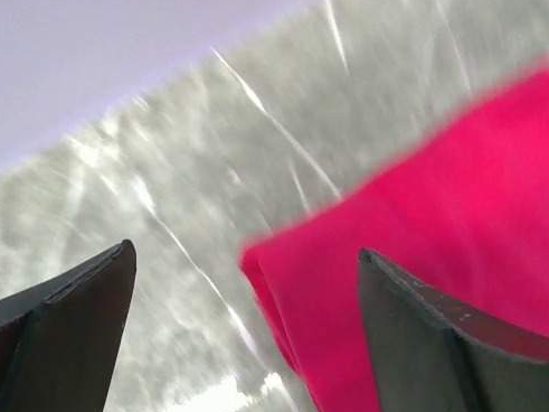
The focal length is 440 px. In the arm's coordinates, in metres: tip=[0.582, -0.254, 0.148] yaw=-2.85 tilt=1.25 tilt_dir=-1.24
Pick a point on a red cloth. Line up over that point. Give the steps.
Red cloth: at (501, 213)
Going straight down, the gripper lands at: (275, 298)
Gap right in the image ≈ 0.120 m
Gap up in the image ≈ 0.042 m
Image right, in the arm's axes = (cos(yaw), sin(yaw)) = (cos(-2.85), sin(-2.85)) = (-0.958, -0.287)
Image up, in the arm's axes = (-sin(yaw), cos(yaw)) = (0.287, -0.958)
Move = gap right * image right + gap up * image up = 0.120 * (-0.958, -0.287) + 0.042 * (0.287, -0.958) = (-0.103, -0.075) m
Goal = tip + move = (0.582, -0.254) + (-0.103, -0.075) = (0.479, -0.329) m
Length of the move = sqrt((-0.103)^2 + (-0.075)^2) = 0.127 m
Lined up before the move (within 0.02 m)? 0.127 >= 0.02, so no
